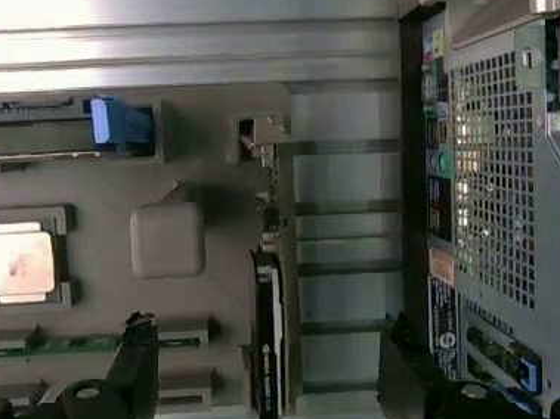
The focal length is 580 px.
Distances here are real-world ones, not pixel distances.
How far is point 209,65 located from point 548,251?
22.6 cm

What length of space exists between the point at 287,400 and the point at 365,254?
0.113m

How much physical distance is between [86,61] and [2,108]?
15.9 cm

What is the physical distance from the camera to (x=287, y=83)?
37.1 cm

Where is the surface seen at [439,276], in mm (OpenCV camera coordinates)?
(95, 40, 359)

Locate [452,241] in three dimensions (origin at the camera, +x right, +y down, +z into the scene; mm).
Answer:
(96, 17, 335)

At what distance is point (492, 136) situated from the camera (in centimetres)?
27.9

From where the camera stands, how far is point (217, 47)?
0.365 metres

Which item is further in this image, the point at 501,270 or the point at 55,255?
the point at 55,255

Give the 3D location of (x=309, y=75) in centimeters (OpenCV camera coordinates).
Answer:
(1.9, -8.6, 37.2)

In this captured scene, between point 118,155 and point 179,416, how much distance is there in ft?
0.686

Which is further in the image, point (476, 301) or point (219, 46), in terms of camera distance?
point (219, 46)

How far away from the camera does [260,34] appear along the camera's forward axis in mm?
366

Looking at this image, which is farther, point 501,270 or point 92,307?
point 92,307

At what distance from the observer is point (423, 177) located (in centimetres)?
36.9

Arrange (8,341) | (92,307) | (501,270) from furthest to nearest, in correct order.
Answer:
(92,307) → (8,341) → (501,270)

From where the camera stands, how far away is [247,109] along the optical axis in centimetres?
36.6

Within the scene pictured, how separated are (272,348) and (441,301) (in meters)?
0.129

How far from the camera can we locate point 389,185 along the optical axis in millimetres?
384

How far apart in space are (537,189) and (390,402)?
141 millimetres

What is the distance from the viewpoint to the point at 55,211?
0.350 metres

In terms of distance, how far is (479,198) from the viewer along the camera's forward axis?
0.299 metres

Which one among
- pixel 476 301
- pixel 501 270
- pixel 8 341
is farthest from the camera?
pixel 8 341
